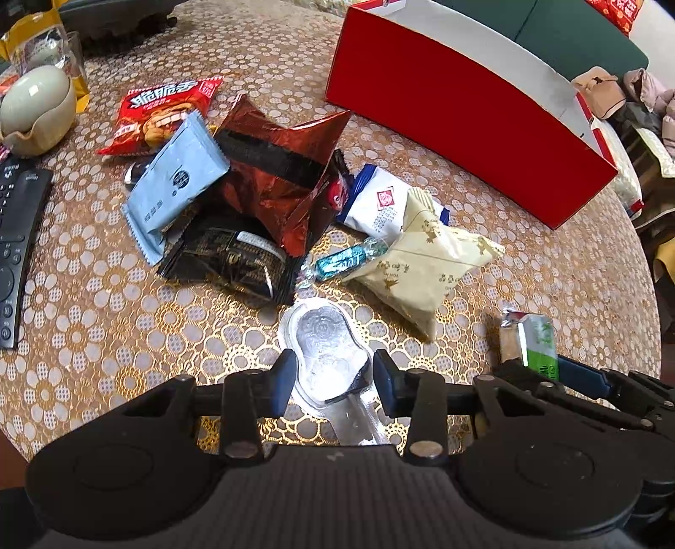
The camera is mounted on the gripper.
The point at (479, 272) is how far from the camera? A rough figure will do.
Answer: 227 mm.
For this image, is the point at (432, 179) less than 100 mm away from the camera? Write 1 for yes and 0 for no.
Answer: 0
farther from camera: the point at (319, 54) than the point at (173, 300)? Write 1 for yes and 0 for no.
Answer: 1
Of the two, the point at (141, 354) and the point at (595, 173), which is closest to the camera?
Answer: The point at (141, 354).
